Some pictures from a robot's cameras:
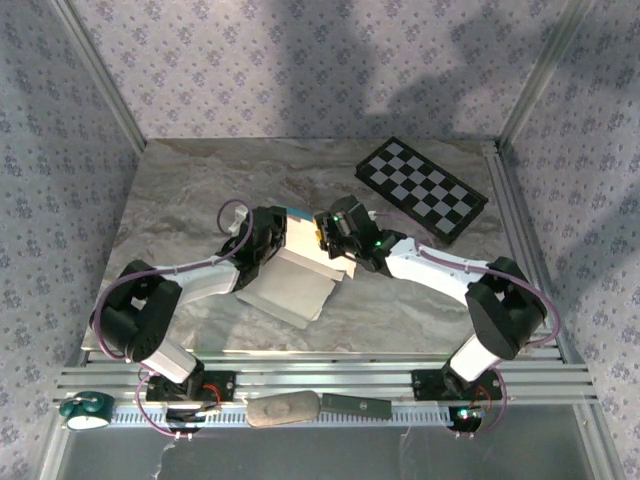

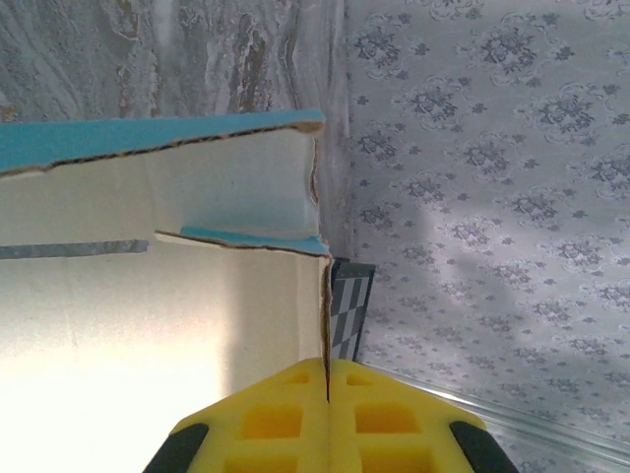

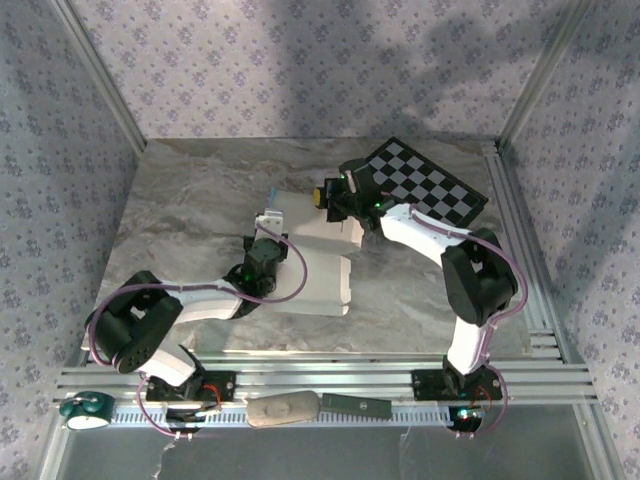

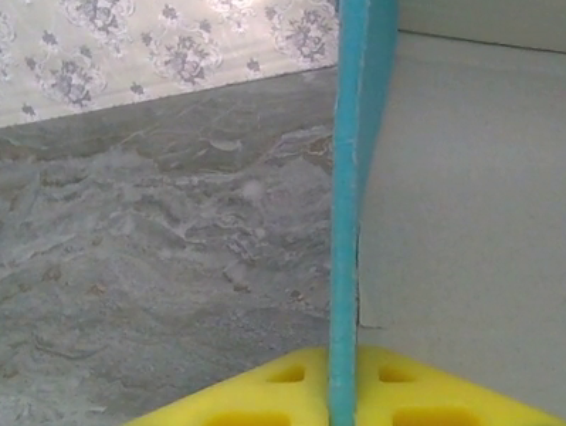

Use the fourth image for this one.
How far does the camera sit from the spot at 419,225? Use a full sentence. Along the camera's viewing axis, the spot at 419,225 is 119 mm out.
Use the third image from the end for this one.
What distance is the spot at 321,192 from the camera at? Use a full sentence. The spot at 321,192 sits 428 mm from the camera.
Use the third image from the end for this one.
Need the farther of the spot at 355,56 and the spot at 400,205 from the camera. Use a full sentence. Between the spot at 355,56 and the spot at 400,205, the object deeper in the scene is the spot at 400,205.
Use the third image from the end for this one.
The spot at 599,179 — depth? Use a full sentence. The picture puts the spot at 599,179 at a depth of 410 mm.
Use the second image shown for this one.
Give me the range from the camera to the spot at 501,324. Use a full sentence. Measured from the camera, the spot at 501,324 is 609 mm away.
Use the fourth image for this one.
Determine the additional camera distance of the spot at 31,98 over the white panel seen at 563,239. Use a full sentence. The spot at 31,98 is farther from the camera than the white panel seen at 563,239 by 440 mm.
